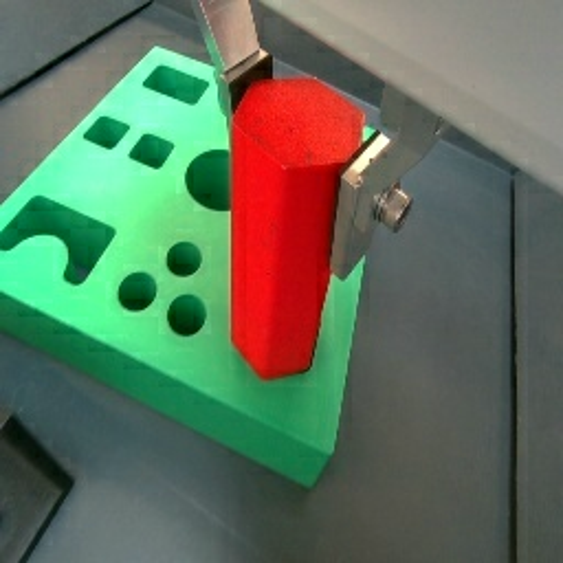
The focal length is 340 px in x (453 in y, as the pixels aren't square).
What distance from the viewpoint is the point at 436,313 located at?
0.936 feet

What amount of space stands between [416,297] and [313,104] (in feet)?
0.657

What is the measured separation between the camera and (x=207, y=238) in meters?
0.224

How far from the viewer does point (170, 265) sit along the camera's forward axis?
0.720 feet

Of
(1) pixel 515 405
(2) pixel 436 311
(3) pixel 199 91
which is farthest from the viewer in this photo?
(3) pixel 199 91

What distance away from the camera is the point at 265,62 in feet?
0.450

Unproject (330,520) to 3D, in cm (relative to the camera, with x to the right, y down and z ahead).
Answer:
(3.3, 10.5, 20.0)

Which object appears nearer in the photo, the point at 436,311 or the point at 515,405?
the point at 515,405

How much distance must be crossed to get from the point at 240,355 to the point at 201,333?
24 millimetres

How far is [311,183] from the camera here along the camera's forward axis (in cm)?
11.7

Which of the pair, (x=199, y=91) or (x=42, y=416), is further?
(x=199, y=91)

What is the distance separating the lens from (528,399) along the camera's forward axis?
0.800 feet

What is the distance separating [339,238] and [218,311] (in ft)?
0.310

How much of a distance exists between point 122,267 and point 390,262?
0.220 m

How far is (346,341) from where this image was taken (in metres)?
0.201

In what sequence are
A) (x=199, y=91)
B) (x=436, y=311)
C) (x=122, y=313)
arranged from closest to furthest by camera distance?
(x=122, y=313)
(x=436, y=311)
(x=199, y=91)

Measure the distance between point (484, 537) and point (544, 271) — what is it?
18.3 cm

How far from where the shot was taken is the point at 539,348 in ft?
0.848

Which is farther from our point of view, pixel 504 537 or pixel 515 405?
pixel 515 405

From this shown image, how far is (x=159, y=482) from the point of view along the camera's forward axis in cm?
19.7

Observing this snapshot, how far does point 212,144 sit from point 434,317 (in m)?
0.210

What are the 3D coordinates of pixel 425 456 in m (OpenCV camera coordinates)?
(0.099, 0.087, 0.225)

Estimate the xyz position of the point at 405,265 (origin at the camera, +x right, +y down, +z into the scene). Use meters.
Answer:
(0.117, -0.011, 0.307)
